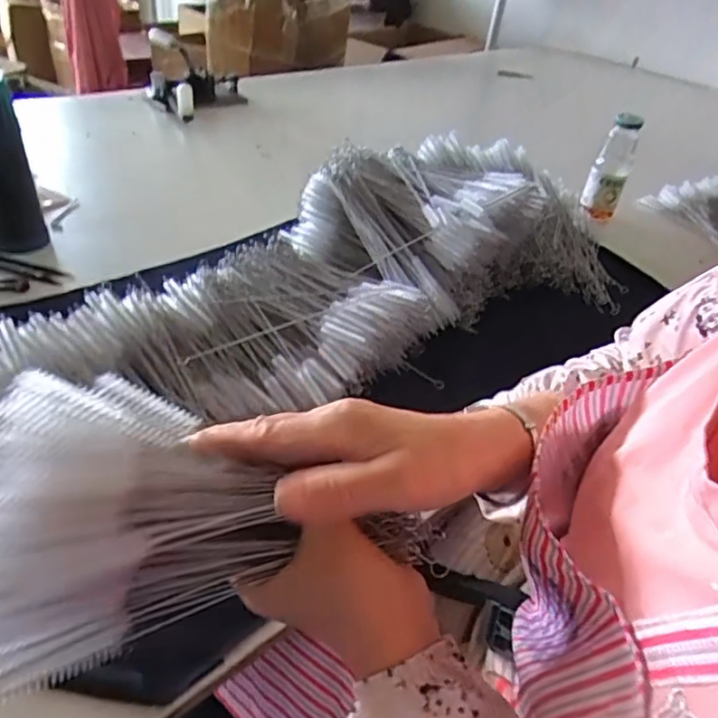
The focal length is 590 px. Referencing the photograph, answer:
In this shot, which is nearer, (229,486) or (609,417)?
(229,486)

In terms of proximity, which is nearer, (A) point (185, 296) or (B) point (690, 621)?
(B) point (690, 621)

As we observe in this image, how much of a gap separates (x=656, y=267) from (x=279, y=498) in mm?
924

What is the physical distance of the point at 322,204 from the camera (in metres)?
0.723

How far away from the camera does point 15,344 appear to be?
0.493 m

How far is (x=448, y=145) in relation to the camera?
85.9cm

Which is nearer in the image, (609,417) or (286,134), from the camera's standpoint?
(609,417)

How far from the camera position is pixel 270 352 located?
0.556 m

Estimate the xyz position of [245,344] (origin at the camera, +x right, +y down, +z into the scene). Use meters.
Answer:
(-0.106, -0.014, 0.552)

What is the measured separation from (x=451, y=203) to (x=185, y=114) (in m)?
0.725

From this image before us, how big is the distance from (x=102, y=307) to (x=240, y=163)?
34.06 inches

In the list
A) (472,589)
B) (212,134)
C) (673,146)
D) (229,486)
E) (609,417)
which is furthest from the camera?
(673,146)

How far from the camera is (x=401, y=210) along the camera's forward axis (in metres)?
0.710

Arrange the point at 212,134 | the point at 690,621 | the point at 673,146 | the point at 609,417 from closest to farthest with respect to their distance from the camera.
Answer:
the point at 690,621
the point at 609,417
the point at 212,134
the point at 673,146

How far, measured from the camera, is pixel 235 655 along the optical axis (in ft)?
1.252

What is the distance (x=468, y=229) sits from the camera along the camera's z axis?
0.661 meters

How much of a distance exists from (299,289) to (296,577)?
367 millimetres

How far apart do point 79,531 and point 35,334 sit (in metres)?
0.319

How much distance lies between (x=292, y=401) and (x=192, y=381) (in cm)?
9.1

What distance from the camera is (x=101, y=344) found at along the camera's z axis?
1.767 ft

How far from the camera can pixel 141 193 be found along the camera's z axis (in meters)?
1.239

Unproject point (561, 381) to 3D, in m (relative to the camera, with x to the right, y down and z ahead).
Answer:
(0.127, 0.014, 0.372)

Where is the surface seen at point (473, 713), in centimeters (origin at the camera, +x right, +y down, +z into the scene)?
(5.0, 15.4, 25.6)
